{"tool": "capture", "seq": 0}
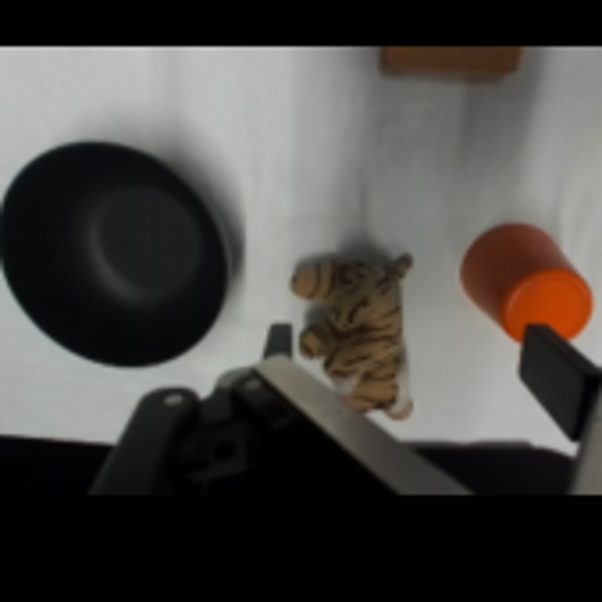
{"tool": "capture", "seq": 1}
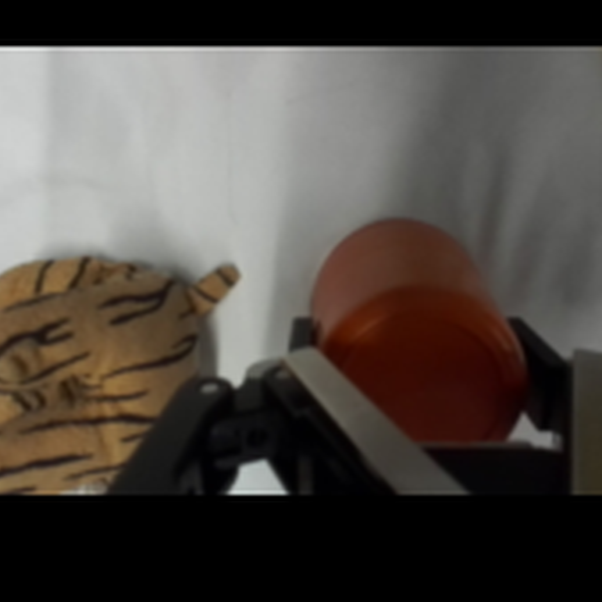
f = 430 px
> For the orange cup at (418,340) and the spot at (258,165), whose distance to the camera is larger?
The spot at (258,165).
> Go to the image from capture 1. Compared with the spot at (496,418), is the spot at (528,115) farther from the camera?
Yes.
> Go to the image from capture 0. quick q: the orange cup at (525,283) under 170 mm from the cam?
No.
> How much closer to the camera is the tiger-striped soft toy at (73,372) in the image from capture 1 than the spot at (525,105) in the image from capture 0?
152 mm.
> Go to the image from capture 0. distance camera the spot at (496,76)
294 mm.
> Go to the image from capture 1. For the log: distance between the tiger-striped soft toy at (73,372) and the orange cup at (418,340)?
111 mm.
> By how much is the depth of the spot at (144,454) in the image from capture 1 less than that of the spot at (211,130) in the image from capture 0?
249 mm.
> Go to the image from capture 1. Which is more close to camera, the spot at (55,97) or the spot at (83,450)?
The spot at (83,450).
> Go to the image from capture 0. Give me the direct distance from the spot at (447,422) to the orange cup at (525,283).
190 mm.
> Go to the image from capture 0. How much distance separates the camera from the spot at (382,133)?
319 mm.
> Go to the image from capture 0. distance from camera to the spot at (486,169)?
319 mm.
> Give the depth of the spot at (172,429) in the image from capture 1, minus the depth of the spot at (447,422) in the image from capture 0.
-313 mm.
